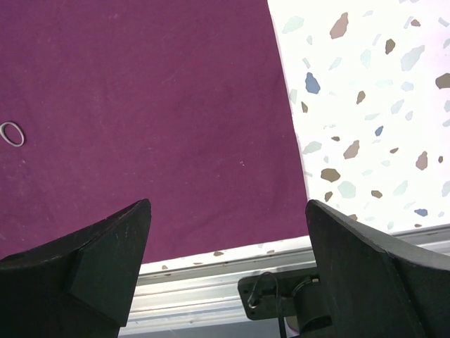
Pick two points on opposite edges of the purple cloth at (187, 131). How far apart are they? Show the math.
Real size ≈ 29.6 cm
Edge pixels: (24, 131), (293, 131)
Size in pixels = 293 - 24 = 269 px
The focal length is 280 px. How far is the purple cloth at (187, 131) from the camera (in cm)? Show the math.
Depth = focal length * real size / size in pixels = 280 * 29.6 / 269 = 30.8 cm
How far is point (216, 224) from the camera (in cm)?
33.4
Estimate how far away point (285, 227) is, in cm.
32.9
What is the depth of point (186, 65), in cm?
26.6
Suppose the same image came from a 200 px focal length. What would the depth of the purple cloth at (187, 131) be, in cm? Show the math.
Depth = focal length * real size / size in pixels = 200 * 29.6 / 269 = 22.0 cm
